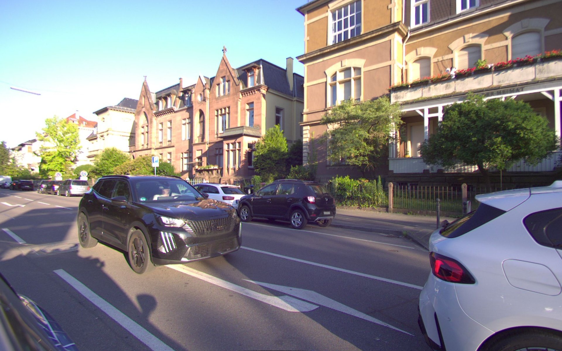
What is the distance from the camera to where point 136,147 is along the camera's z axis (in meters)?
43.4

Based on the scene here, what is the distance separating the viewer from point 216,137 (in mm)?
31249

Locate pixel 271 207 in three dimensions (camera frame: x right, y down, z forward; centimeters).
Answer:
(-17, 111, 1009)

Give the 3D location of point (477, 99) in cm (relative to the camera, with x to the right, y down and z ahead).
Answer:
(853, -309, 1241)

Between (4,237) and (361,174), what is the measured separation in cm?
1735

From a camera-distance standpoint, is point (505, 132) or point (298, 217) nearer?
point (298, 217)

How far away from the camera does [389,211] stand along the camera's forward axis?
43.8ft

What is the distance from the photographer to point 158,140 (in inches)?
1580

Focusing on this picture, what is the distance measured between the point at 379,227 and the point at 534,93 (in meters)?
10.8

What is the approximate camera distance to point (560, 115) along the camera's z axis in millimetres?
12657

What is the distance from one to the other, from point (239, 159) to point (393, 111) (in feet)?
50.7

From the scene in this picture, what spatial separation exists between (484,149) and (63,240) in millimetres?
14114

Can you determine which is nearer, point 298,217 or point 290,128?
point 298,217

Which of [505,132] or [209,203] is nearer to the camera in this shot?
[209,203]

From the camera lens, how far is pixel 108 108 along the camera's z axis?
50017 mm

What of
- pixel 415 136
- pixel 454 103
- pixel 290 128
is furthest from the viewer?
pixel 290 128

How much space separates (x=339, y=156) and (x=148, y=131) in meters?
32.2

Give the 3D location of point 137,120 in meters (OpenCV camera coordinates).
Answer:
(-20.67, -7.80, 43.38)

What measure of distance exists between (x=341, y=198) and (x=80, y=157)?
6618cm

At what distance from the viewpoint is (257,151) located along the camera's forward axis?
27.1m

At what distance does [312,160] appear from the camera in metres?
21.8

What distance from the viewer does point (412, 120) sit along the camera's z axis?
18527mm

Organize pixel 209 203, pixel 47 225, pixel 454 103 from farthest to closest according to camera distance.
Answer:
pixel 454 103 → pixel 47 225 → pixel 209 203
